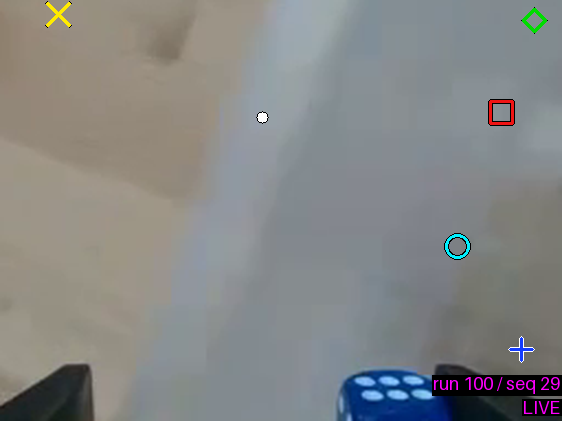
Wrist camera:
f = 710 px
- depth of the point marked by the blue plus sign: 0.223 m
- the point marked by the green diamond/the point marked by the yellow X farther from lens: the point marked by the yellow X
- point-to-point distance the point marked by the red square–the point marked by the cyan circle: 0.042 m
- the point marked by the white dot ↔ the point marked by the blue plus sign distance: 0.112 m
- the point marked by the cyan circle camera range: 0.229 m
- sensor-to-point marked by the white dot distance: 0.250 m
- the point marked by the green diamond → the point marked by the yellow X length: 0.170 m
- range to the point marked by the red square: 0.226 m
